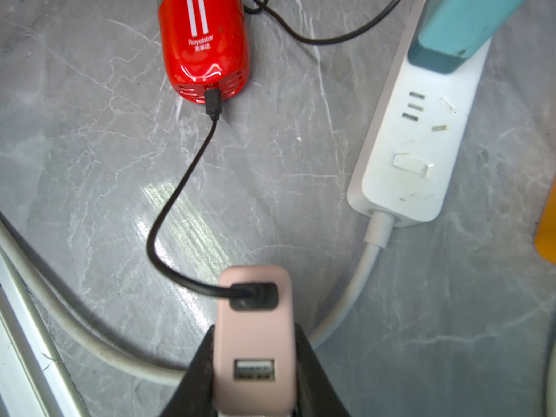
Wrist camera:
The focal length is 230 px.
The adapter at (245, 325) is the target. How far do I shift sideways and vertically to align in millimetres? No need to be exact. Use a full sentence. The in-plane displacement between the gripper axis and the adapter at (245, 325) amounts to 3 mm left and 22 mm up.
